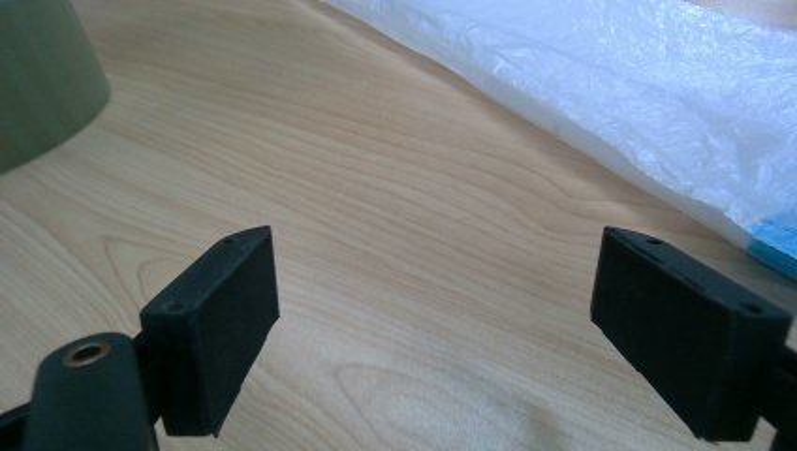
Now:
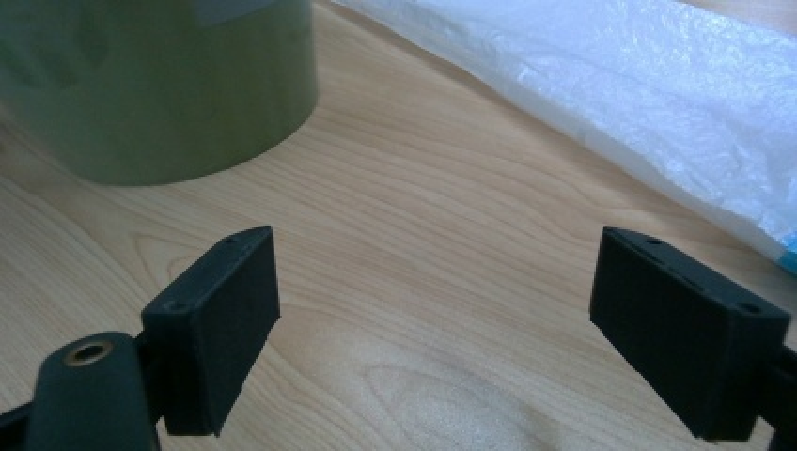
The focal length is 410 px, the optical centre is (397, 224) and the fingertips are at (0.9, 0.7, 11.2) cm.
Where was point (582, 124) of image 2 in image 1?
[557, 116]
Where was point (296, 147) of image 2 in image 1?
[269, 145]
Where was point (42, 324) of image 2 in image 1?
[6, 332]
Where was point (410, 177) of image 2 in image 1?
[385, 174]
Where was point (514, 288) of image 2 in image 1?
[487, 283]
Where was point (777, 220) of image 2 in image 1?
[743, 209]
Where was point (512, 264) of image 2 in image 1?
[485, 258]
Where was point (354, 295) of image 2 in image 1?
[325, 294]
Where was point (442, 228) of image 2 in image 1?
[416, 224]
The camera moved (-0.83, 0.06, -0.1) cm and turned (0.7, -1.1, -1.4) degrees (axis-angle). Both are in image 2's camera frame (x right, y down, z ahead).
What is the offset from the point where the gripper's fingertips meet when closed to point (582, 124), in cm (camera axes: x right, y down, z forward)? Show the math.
Same point in image 1: (557, 116)
Lens distortion: small
Corrected for the turn = (557, 116) rotated by (-0.7, 1.1, 1.4) degrees = (568, 125)
Parallax in x = 568 − 582 = -14 px
Pixels from centre = 568 − 397 = 171 px
Depth = (focal length × move right − pixels from centre × move ahead) ÷ parallax = (410 × (-0.83) − 171 × (-0.1)) ÷ (-14) = (-340.3 − (-17.1)) ÷ (-14) = -323.2 ÷ (-14) = 23.1 cm
Right of the camera = (x − centre x) × depth ÷ focal length = (582 − 397) × 23.1 ÷ 410 = 10.4 cm
Down from the camera = (y − centre y) × depth ÷ focal length = (124 − 224) × 23.1 ÷ 410 = -5.6 cm
Offset = (right, down, depth) − fingertips = (10.4, -5.6, 23.1) − (0.9, 0.7, 11.2) = (9.5, -6.3, 11.9) cm
Between the fingers? no
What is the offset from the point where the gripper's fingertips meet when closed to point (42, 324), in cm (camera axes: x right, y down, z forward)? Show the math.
Same point in image 1: (6, 332)
Lens distortion: small
Corrected for the turn = (6, 332) rotated by (-0.7, 1.1, 1.4) degrees = (17, 326)
Parallax in x = 17 − 42 = -25 px
Pixels from centre = 17 − 397 = -380 px
Depth = (focal length × move right − pixels from centre × move ahead) ÷ parallax = (410 × (-0.83) − (-380) × (-0.1)) ÷ (-25) = (-340.3 − 38) ÷ (-25) = -378.3 ÷ (-25) = 15.1 cm
Right of the camera = (x − centre x) × depth ÷ focal length = (42 − 397) × 15.1 ÷ 410 = -13.1 cm
Down from the camera = (y − centre y) × depth ÷ focal length = (324 − 224) × 15.1 ÷ 410 = 3.7 cm
Offset = (right, down, depth) − fingertips = (-13.1, 3.7, 15.1) − (0.9, 0.7, 11.2) = (-14.0, 3.0, 3.9) cm
Between the fingers? no
